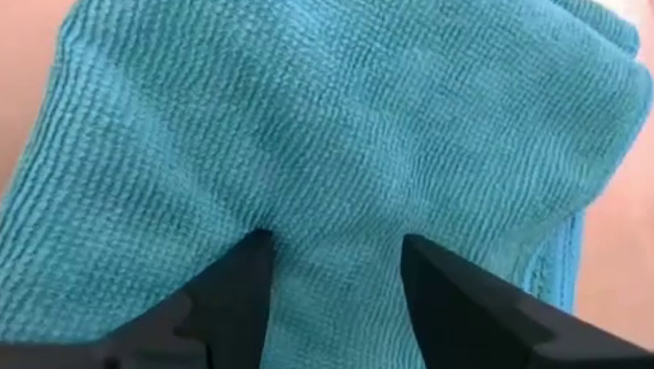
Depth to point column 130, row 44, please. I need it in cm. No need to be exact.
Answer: about 9 cm
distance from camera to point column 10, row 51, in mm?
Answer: about 84 mm
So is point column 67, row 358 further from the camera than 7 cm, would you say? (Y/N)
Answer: N
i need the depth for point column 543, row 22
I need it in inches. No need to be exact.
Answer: about 5 in
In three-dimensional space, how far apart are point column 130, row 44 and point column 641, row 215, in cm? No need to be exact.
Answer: about 19 cm
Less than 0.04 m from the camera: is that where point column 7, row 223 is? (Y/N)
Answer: N
